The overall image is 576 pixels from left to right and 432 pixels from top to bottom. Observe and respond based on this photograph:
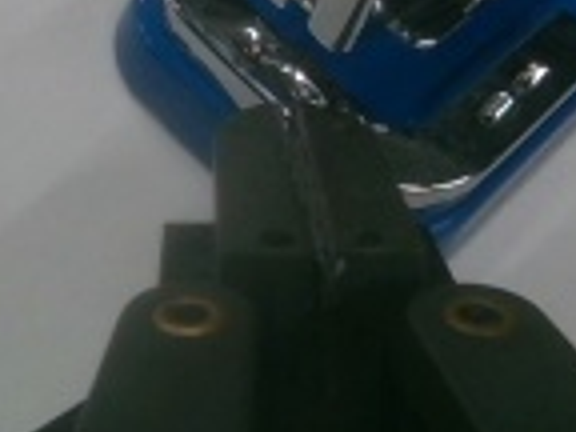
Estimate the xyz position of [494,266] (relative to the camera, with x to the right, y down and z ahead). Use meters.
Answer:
(0.028, 0.006, 0.124)

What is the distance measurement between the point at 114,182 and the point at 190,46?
2.1 cm

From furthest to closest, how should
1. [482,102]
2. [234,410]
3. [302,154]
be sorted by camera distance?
[482,102]
[302,154]
[234,410]

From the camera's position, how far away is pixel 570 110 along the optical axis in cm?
12.7

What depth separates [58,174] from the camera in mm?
115

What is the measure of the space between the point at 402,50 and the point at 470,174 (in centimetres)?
1.8

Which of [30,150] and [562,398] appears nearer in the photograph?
[562,398]

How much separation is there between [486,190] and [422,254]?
4.6 centimetres

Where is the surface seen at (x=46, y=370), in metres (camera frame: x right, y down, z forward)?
(-0.029, 0.018, 0.103)

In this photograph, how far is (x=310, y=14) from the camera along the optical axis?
0.334 feet

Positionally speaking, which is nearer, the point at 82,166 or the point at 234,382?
the point at 234,382

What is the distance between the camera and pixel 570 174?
0.134 metres

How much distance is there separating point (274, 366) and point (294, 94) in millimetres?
42

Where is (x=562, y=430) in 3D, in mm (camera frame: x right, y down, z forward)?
(18, 14, 60)

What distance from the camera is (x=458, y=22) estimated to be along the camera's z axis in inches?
4.23

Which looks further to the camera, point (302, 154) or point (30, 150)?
point (30, 150)

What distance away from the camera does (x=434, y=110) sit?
0.114 m

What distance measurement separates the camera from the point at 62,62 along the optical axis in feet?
0.403

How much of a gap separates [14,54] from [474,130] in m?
0.065

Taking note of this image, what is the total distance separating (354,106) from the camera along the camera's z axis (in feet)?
0.357

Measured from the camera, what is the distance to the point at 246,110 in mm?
102

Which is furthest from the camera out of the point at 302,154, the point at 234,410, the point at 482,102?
the point at 482,102
